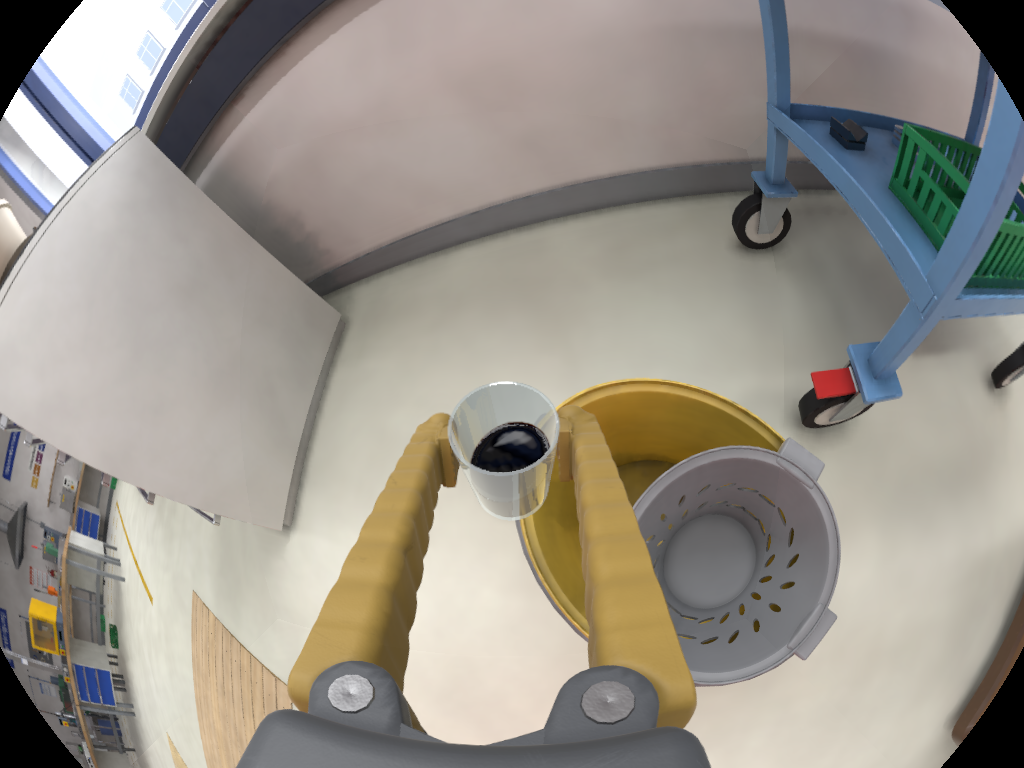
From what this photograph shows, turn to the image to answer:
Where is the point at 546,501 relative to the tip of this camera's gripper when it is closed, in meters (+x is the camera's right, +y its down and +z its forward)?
(0.045, 0.104, 0.170)

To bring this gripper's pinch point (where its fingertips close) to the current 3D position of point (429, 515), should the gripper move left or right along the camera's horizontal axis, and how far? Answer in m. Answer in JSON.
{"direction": "left", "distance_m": 0.034}

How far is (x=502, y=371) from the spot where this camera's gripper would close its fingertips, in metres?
0.550

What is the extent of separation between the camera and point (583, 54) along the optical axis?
506 mm

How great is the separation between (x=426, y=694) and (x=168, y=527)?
2166 millimetres

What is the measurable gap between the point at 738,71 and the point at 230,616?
7.436 feet

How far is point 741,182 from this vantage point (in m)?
0.710

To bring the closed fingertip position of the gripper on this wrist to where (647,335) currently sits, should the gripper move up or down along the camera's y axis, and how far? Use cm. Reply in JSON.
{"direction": "up", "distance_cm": 13.8}

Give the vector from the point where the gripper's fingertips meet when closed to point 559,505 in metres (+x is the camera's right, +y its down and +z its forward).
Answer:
(0.066, 0.123, 0.208)

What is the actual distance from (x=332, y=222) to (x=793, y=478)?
1321mm

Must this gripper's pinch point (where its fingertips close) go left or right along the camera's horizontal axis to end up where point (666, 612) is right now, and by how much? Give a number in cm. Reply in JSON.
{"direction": "right", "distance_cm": 3.8}

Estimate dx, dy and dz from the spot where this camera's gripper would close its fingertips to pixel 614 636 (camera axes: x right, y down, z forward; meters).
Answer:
(0.025, 0.015, -0.173)

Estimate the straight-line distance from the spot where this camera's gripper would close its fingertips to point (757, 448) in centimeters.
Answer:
23.1

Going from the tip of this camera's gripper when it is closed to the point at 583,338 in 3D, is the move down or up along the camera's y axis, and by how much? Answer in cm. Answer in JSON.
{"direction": "up", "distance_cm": 13.6}

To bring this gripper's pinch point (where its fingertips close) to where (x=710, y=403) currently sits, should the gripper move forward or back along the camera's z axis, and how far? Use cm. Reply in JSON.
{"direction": "forward", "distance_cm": 9.9}

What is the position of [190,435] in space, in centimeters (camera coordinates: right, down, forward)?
(-78.1, 12.5, 58.0)

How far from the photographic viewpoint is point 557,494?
437 mm

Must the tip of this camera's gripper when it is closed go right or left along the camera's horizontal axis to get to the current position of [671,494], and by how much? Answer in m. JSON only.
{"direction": "right", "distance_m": 0.158}

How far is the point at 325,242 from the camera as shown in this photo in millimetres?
1074

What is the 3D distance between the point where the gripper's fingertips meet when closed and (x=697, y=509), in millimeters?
277
